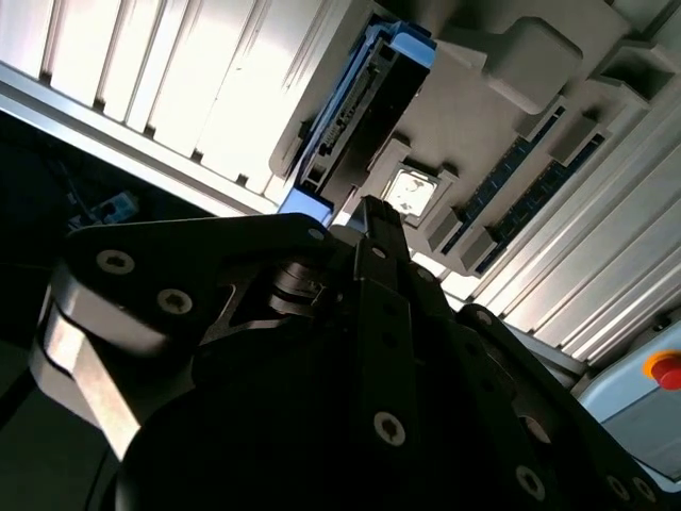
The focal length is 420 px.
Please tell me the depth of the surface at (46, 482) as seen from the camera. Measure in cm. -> ~129.6 centimetres
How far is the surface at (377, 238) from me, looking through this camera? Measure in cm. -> ~13.6 centimetres
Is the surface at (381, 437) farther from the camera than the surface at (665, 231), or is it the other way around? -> The surface at (665, 231)
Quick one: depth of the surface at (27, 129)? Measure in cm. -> ~114.3 centimetres
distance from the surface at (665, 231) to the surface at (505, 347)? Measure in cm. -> ~35.3 centimetres
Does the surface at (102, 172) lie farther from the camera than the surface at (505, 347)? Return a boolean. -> True
